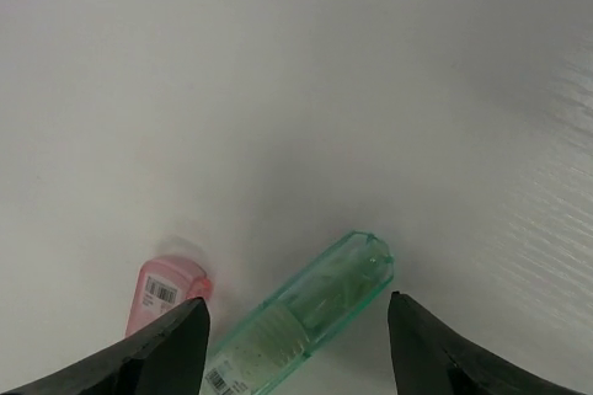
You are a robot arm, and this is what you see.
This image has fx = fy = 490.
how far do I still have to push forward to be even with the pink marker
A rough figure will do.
Still 20 millimeters.
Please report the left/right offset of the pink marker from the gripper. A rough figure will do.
Roughly 46 millimeters left for the pink marker.
